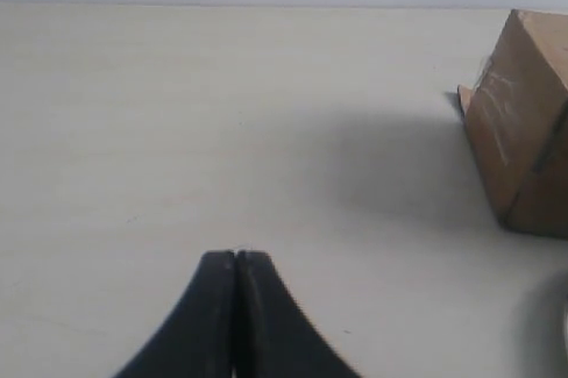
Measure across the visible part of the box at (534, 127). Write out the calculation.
Physical size ~ 15.4 cm
Opposite edges: (534, 12), (534, 233)
Size in the image = 233 - 12 = 221 px
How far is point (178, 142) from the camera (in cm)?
43.8
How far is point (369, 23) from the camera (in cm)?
63.5
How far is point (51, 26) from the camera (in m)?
0.592
